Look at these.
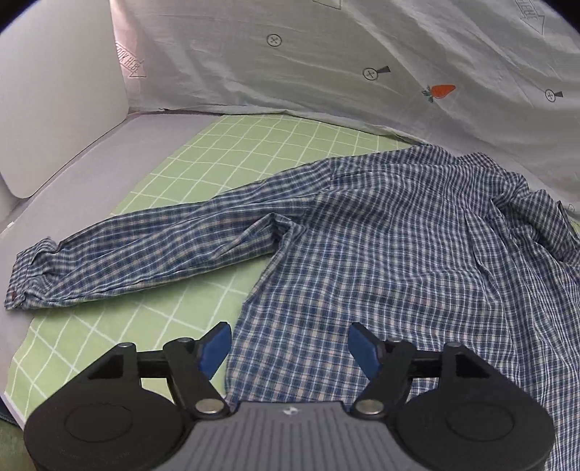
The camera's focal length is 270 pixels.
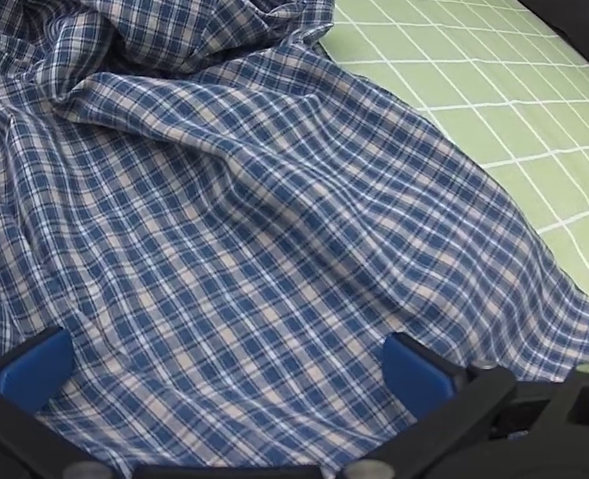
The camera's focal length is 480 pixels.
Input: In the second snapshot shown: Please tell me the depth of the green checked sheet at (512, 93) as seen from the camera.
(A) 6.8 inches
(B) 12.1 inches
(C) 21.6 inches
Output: (B)
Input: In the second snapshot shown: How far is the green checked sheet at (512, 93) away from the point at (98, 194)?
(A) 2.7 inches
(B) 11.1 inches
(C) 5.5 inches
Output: (B)
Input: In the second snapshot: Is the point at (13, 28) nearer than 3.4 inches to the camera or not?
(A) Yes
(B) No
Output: (B)
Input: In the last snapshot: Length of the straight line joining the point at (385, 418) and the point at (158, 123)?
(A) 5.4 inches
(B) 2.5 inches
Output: (A)
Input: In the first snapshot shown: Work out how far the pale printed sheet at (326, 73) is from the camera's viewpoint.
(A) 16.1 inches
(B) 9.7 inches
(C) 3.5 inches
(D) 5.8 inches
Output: (A)
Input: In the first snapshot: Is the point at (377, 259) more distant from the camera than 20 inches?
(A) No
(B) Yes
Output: (A)
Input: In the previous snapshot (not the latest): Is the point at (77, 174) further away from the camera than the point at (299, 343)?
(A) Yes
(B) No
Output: (A)
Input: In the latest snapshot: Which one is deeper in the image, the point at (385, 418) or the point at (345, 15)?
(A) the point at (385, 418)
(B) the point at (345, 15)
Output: (B)
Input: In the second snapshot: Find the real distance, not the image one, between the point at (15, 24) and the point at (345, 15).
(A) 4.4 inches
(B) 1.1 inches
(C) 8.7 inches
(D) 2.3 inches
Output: (C)
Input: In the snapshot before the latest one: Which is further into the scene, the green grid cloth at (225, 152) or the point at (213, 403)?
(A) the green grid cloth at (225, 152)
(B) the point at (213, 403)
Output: (A)
